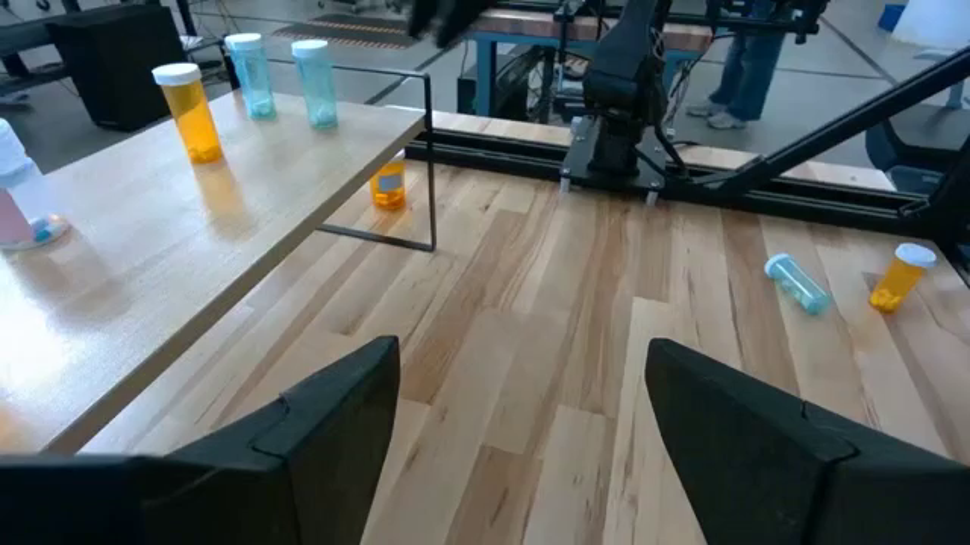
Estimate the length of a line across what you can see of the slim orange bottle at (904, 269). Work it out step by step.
Physical size: about 6.5 cm
Edge pixels: (874, 306), (923, 247)
Size in pixels = sqrt((923 - 874)^2 + (306 - 247)^2) = 77 px
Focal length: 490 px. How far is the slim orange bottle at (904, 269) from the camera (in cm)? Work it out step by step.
Depth = focal length * physical size / size in pixels = 490 * 6.5 / 77 = 41.4 cm
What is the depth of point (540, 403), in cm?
36.5
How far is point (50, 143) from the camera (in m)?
2.70
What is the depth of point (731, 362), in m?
0.40
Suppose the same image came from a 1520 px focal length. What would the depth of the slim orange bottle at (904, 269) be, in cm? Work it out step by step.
Depth = focal length * physical size / size in pixels = 1520 * 6.5 / 77 = 128.3 cm
